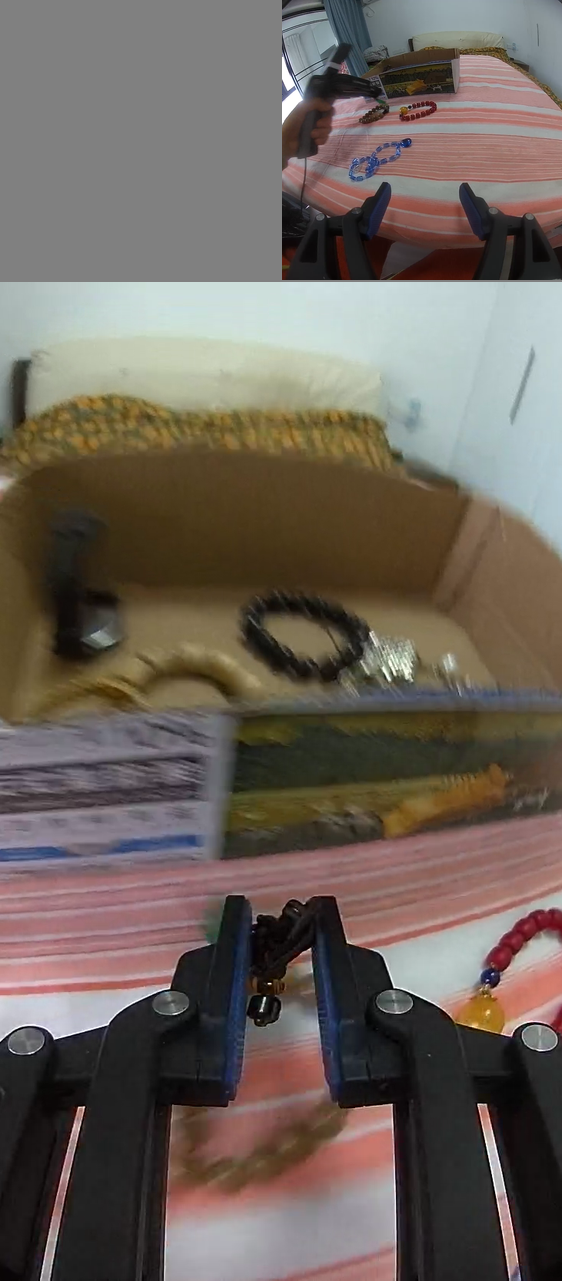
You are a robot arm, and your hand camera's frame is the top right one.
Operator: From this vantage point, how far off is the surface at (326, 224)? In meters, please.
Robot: 0.051
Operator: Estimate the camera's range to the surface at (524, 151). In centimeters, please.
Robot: 15.2
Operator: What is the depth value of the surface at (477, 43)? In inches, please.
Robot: 67.5
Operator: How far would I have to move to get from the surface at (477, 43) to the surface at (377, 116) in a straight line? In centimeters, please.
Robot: 244.1
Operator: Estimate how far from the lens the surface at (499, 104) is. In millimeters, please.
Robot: 246
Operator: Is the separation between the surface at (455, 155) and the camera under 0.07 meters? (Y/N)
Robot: N
